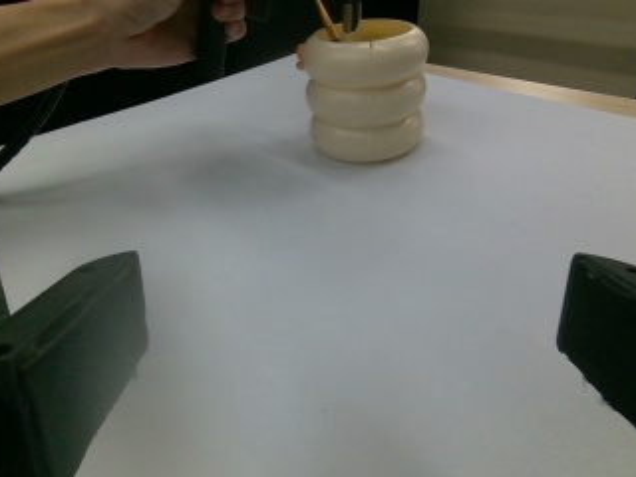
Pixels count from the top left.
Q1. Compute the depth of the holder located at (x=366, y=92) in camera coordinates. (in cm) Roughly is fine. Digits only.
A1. 33

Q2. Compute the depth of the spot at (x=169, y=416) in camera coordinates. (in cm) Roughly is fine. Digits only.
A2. 20

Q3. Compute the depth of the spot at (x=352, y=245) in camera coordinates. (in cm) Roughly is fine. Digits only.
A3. 29

